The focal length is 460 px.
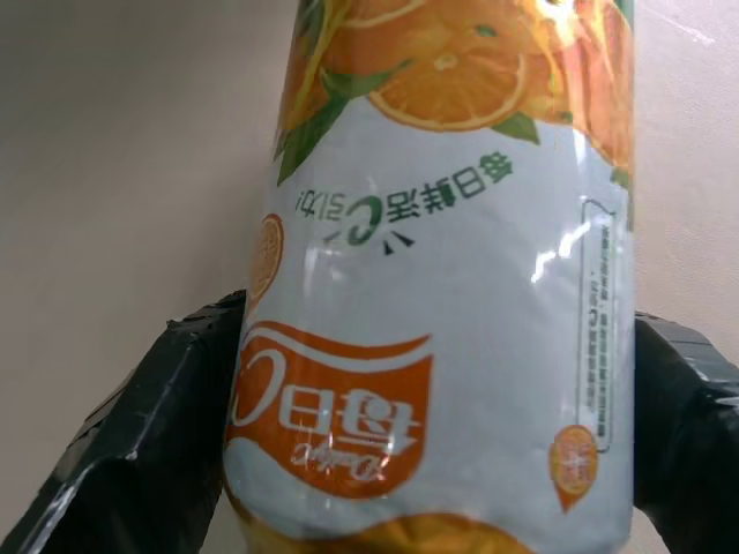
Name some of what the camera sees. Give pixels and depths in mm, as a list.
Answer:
- upright orange juice can (439, 232): 57 mm

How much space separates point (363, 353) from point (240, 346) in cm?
2.2

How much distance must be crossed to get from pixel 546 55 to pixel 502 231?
25 millimetres

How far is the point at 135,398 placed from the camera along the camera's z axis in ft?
0.198

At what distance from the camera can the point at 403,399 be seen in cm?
5.5

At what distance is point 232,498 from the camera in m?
0.062

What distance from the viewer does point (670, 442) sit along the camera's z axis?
0.210 feet

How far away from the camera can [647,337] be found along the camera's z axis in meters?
0.071

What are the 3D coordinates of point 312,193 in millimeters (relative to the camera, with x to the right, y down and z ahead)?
(-7, -12, 64)

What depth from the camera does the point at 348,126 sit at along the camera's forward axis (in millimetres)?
62

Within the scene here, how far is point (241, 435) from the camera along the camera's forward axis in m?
0.061

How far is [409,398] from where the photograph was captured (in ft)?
0.181

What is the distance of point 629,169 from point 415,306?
40mm

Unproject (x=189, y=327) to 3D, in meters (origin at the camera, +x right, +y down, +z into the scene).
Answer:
(-0.028, 0.008, 0.073)
